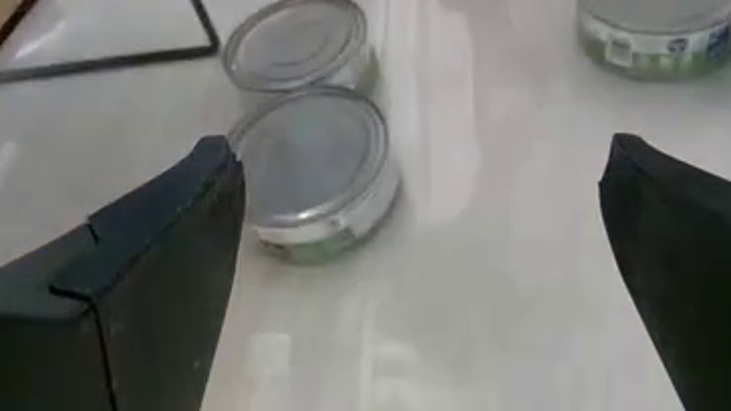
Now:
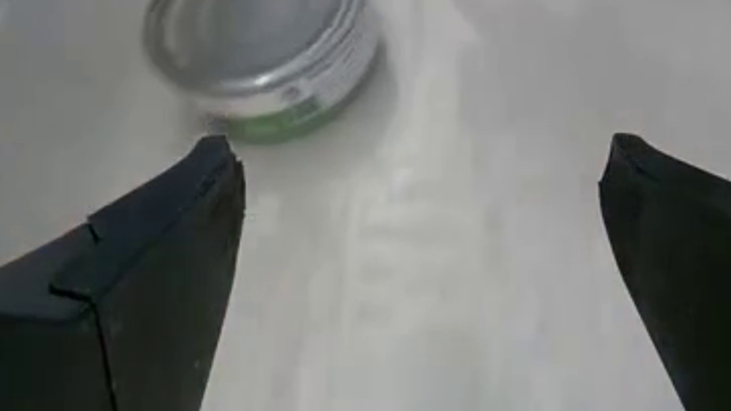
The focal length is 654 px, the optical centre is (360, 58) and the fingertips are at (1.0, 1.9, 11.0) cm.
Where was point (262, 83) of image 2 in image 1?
[306, 217]
